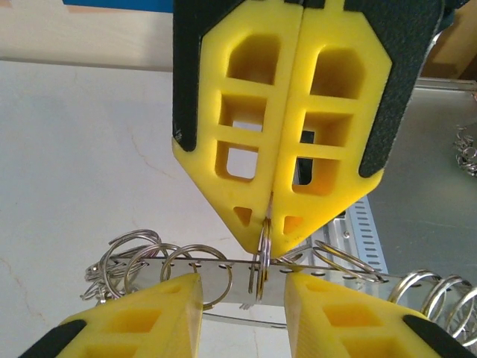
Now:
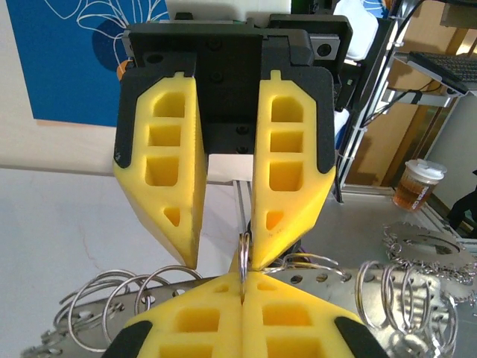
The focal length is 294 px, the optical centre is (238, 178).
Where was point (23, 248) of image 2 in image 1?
[78, 145]
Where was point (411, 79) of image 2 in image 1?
out of view
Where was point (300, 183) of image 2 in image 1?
moved
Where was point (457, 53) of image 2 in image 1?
out of view
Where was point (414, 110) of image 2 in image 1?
out of view
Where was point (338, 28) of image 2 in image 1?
moved
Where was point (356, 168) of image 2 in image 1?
[432, 57]
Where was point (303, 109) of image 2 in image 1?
moved
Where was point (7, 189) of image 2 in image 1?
[54, 85]
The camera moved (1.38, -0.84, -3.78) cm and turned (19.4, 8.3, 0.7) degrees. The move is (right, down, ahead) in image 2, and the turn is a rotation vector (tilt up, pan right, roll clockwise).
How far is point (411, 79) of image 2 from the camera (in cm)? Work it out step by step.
Match in image 1: out of view, so can't triangulate
Depth ≈ 89.5 cm
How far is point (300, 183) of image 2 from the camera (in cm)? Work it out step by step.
Match in image 1: it moved, so can't triangulate
Depth ≈ 9.6 cm
